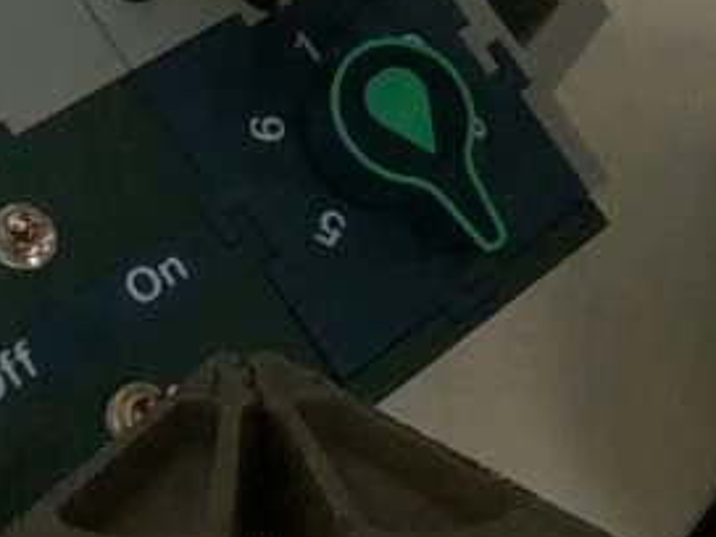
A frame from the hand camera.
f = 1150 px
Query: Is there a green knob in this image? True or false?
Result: true
